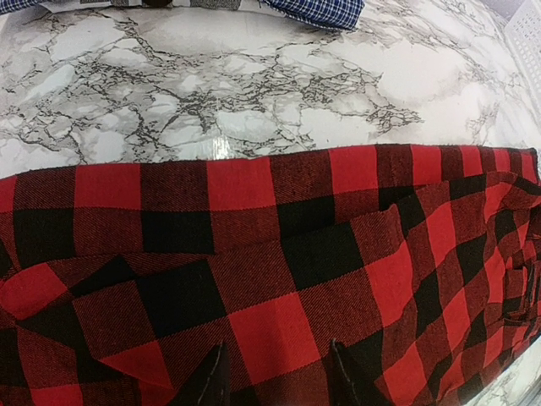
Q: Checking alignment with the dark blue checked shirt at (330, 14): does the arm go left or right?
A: Right, no doubt.
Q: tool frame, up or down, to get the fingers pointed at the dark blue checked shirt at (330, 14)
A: It's up.
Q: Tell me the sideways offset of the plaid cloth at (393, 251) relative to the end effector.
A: Just about 6.8 centimeters right.
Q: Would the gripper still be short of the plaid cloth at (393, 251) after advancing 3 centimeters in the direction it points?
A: yep
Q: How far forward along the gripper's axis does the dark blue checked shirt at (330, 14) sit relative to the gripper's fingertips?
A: 16.7 centimeters from the fingertips.
